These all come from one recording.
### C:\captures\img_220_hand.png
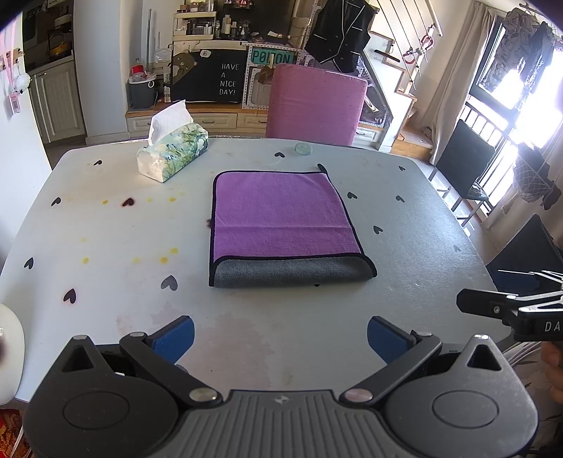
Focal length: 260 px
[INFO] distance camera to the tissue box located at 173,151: 50.7 centimetres.
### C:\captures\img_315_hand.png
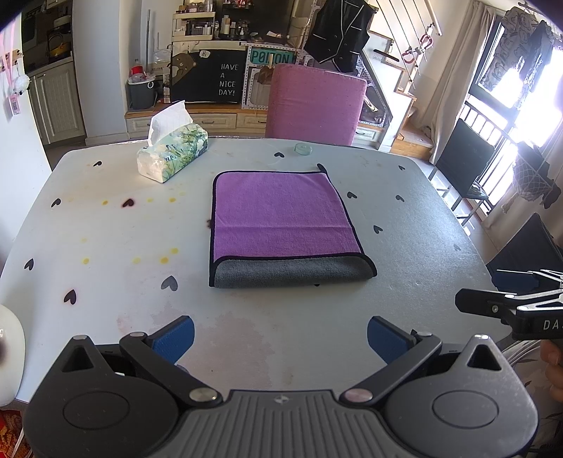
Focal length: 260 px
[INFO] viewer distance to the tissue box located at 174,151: 51.2 centimetres.
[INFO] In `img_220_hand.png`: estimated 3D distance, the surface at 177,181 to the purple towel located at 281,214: 25.1 centimetres.
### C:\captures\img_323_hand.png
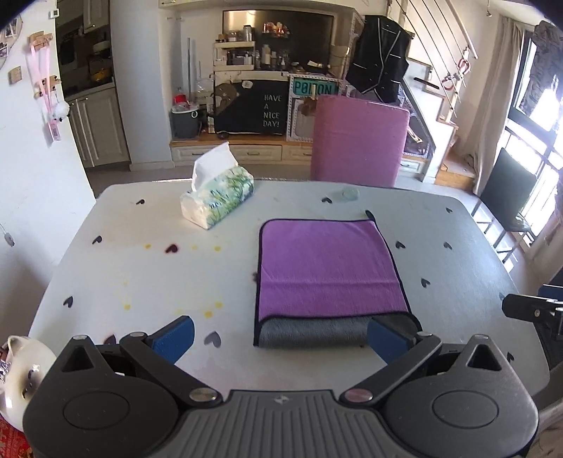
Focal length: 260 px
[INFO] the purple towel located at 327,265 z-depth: 51.8 centimetres.
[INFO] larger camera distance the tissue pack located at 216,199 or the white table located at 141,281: The tissue pack.
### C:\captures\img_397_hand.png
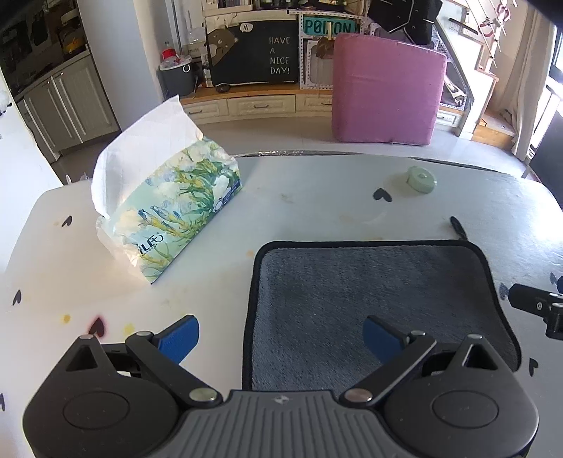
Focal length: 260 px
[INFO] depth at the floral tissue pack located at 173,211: 25.2 centimetres.
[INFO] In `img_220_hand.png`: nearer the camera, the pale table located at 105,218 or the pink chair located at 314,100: The pale table.
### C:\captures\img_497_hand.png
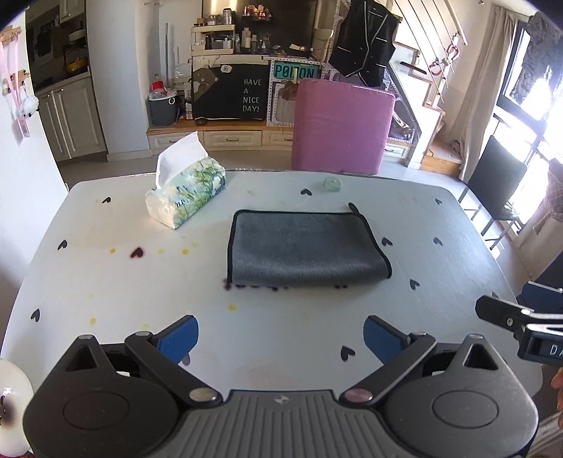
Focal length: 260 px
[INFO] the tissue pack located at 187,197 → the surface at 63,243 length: 32.2 centimetres.
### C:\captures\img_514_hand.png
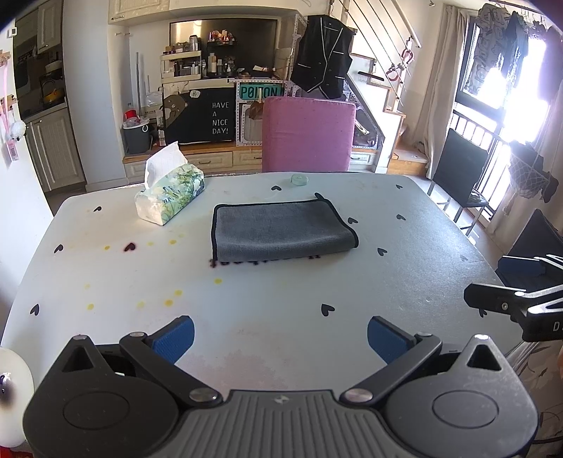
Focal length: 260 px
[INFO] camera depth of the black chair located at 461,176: 146.9 centimetres.
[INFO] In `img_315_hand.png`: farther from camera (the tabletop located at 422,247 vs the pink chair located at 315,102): The pink chair.
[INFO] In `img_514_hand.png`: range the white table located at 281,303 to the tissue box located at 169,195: 34.0 centimetres.
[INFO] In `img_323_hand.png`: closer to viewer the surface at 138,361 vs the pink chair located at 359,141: The surface at 138,361.
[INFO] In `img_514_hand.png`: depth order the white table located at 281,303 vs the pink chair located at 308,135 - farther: The pink chair.
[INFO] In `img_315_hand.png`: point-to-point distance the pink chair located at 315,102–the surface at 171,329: 201.9 centimetres.
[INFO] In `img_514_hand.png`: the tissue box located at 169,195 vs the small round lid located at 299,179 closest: The tissue box.
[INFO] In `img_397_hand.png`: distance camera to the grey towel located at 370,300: 24.9 centimetres.
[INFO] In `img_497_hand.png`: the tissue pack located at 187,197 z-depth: 48.1 centimetres.
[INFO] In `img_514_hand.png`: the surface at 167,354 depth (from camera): 10.5 centimetres.
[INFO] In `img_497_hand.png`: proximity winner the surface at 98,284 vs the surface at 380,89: The surface at 98,284.
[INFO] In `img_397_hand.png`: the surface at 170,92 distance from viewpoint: 152.4 centimetres.
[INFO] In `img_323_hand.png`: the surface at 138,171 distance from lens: 209.6 centimetres.
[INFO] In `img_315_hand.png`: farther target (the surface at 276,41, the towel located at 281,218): The surface at 276,41.
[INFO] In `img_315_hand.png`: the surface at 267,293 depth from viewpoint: 41.7 centimetres.
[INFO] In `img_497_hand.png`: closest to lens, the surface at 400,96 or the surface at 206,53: The surface at 206,53.
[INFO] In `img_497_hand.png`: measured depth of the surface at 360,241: 51.0 centimetres.
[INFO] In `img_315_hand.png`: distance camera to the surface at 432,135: 246.8 centimetres.
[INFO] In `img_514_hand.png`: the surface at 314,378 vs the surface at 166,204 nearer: The surface at 314,378.
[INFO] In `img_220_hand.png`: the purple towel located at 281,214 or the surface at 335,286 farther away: The purple towel located at 281,214.
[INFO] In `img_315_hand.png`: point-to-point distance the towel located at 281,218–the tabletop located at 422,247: 33.9 centimetres.
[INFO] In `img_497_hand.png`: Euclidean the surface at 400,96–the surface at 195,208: 207.7 centimetres.
